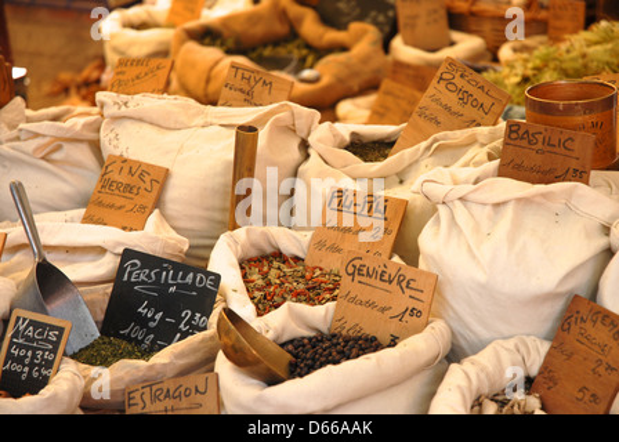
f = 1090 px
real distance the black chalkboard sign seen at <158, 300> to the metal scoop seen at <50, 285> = 0.14 m
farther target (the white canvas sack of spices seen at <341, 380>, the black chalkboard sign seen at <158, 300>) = the black chalkboard sign
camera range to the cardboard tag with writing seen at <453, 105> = 1.47 m
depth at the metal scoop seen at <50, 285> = 1.31 m
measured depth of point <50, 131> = 1.50 m
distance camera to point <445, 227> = 1.23 m
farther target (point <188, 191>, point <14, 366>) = point <188, 191>
